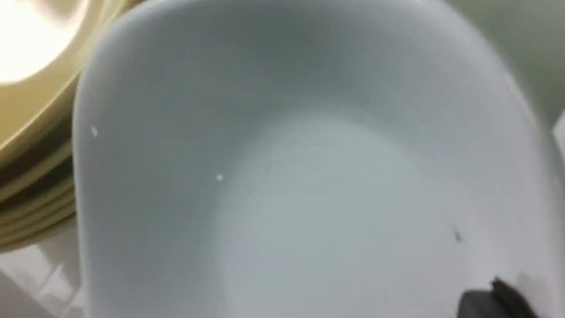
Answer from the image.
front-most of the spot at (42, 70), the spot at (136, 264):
the spot at (136, 264)
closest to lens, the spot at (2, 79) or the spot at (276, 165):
the spot at (276, 165)
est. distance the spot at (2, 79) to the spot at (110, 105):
16cm
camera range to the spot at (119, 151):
18cm
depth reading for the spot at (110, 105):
18cm
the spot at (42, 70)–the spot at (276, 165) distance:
17cm
